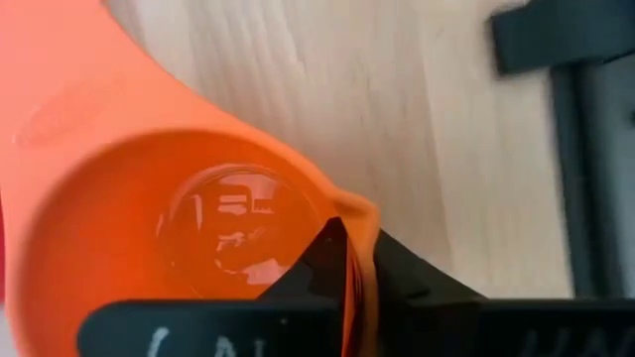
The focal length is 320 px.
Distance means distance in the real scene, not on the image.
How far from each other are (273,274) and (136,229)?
6.4 cm

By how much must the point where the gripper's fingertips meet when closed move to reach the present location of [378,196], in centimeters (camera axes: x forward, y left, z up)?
(3.0, -1.5, 1.3)

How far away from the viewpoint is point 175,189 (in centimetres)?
14.3

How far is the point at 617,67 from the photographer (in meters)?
0.127

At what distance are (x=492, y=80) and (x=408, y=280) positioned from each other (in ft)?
0.346

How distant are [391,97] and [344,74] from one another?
2.2 cm

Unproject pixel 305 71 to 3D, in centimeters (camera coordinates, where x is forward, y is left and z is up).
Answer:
(14.0, 0.7, 4.8)

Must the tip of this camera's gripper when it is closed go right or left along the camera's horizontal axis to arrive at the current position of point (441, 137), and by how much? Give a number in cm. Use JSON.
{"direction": "right", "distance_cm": 4.1}

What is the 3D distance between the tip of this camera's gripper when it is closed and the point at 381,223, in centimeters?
3.5

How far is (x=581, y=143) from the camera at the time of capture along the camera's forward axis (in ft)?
0.429

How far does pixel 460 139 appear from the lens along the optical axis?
5.30 inches

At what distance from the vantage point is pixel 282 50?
0.460ft

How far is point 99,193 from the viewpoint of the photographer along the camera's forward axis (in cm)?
13.2

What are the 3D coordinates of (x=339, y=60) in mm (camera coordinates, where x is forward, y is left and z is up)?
(138, -8, 52)

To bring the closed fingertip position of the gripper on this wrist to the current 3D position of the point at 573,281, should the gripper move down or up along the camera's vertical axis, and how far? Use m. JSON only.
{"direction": "down", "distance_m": 0.023}

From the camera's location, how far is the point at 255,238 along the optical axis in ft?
0.467

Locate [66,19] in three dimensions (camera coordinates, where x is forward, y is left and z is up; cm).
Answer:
(14.5, 11.5, 7.4)

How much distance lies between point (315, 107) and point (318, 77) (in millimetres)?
13

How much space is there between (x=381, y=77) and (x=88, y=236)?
140 mm

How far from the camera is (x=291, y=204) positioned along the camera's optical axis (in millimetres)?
139

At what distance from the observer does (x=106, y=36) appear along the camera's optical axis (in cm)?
14.6

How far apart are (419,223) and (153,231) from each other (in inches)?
4.67
